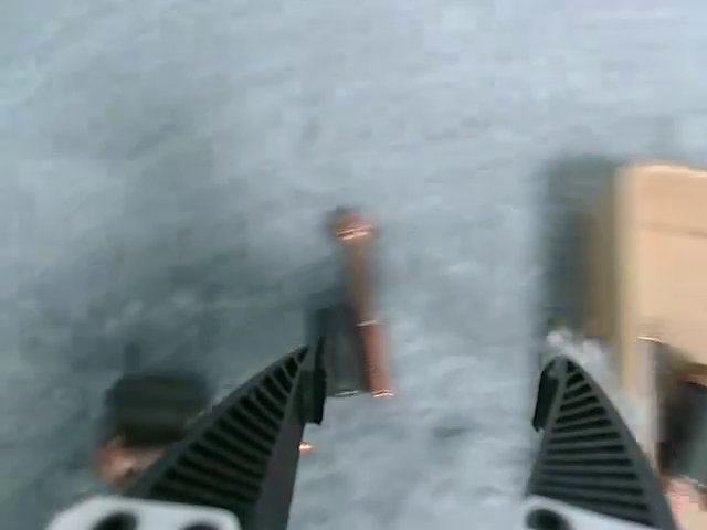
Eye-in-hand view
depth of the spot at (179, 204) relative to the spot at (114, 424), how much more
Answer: approximately 3.9 cm
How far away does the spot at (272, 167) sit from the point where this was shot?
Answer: approximately 22.3 cm
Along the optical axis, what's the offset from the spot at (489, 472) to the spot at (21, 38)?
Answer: approximately 5.6 cm
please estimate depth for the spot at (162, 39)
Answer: approximately 24.4 cm
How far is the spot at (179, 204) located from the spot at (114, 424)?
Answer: approximately 9.2 cm
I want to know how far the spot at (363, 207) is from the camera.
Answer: approximately 21.9 cm
